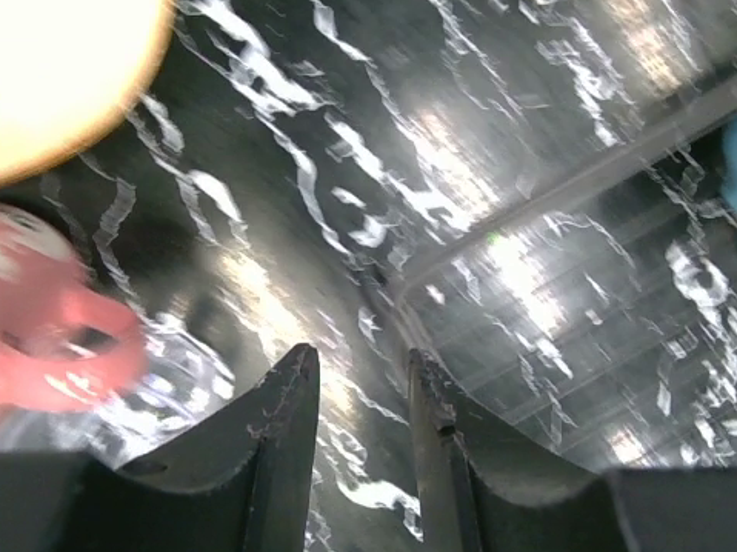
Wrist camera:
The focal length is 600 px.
How far apart are point (34,86) and point (630,46) in real space, point to point? Tell me briefly. Answer: Roughly 27.7cm in a straight line.
Depth to point (630,46), please. Answer in a sentence. Answer: The depth is 29.5cm.
distance camera point (320,88)
Answer in a sentence. Answer: It's 28.3cm away.
how far away is point (540,182) from the camera in this shot
Tell me briefly. Answer: Roughly 30.7cm.
Can you see whether point (362,549) or point (34,86) is farther from the camera? Answer in a sentence. Answer: I think point (362,549).
distance from camera to point (63,423)? Answer in a sentence. Answer: It's 26.8cm away.
How far into the scene is point (190,351), counting from the camera? Answer in a sentence. Answer: It's 30.7cm away.
